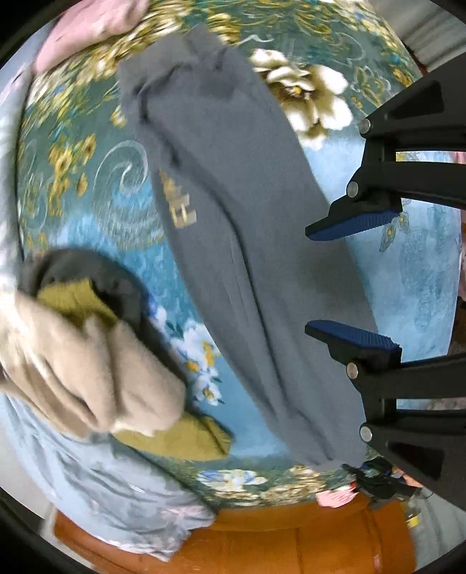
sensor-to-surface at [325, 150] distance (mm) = 212
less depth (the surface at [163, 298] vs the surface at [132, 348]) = surface at [132, 348]
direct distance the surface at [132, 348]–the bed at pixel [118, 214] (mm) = 171
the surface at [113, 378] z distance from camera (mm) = 212
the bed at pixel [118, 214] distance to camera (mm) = 241
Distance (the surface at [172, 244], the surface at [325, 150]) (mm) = 215
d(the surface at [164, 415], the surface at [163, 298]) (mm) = 160
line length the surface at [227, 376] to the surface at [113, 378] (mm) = 169
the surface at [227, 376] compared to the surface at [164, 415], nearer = surface at [164, 415]
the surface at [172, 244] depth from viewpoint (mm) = 245
